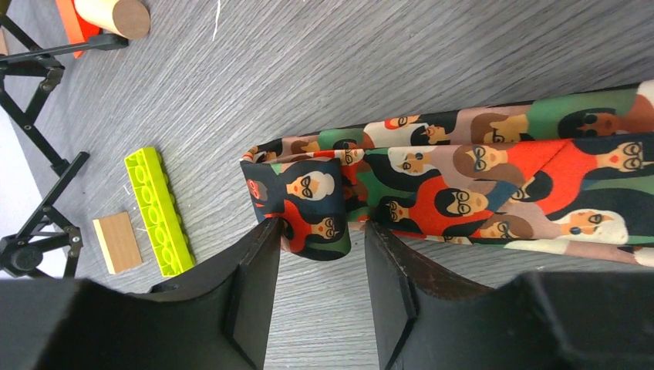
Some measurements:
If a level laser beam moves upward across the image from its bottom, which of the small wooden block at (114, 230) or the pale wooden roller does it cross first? the small wooden block
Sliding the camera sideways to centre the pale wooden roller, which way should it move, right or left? left
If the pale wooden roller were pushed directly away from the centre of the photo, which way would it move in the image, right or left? left
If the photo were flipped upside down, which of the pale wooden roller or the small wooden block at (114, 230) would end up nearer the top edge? the small wooden block
